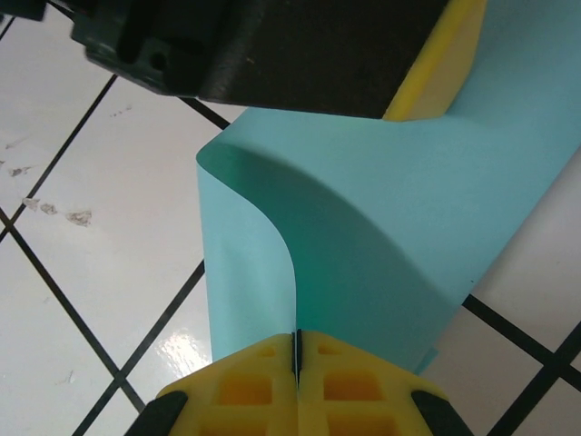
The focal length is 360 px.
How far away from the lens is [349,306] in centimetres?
10.6

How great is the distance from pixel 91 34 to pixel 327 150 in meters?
0.073

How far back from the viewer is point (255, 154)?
125mm

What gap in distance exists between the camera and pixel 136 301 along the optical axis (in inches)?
5.47

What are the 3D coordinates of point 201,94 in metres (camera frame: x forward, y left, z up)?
(0.066, 0.016, 0.024)

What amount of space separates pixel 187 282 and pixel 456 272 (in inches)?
3.59

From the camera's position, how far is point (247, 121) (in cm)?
13.1

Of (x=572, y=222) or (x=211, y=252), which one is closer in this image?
(x=572, y=222)

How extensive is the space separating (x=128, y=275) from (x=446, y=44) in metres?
0.133

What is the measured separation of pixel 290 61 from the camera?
6.3 centimetres

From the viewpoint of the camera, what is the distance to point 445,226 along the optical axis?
10.2 cm

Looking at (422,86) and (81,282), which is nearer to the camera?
(422,86)

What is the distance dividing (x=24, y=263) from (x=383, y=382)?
17.1cm

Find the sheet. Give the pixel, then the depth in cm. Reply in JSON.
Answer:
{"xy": [390, 209], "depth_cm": 10.7}

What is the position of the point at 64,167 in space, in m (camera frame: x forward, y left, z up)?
(0.168, 0.107, 0.026)

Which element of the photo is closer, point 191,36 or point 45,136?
point 191,36

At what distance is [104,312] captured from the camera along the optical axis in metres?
0.143

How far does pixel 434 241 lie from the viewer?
102mm
